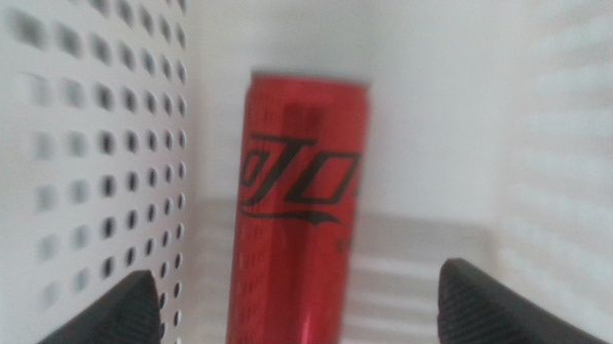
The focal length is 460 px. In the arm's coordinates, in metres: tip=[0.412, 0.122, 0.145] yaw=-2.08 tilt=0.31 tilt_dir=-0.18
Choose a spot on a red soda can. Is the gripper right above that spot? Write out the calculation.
Red soda can: at (301, 207)
Where the gripper would land: (316, 244)
Gap right in the picture ≈ -0.006 m
Gap up in the picture ≈ 0.016 m
Picture right, in the arm's axes = (cos(yaw), sin(yaw)) = (cos(-2.08), sin(-2.08)) = (-0.487, -0.873)
Picture up, in the arm's axes = (-sin(yaw), cos(yaw)) = (0.873, -0.487)
Move = gap right * picture right + gap up * picture up = -0.006 * (-0.487, -0.873) + 0.016 * (0.873, -0.487) = (0.017, -0.003) m
New position = tip + move = (0.412, 0.122) + (0.017, -0.003) = (0.429, 0.119) m
Length of the move = sqrt(0.017^2 + (-0.003)^2) = 0.017 m
Lined up (within 0.02 m)? 0.017 < 0.02, so yes
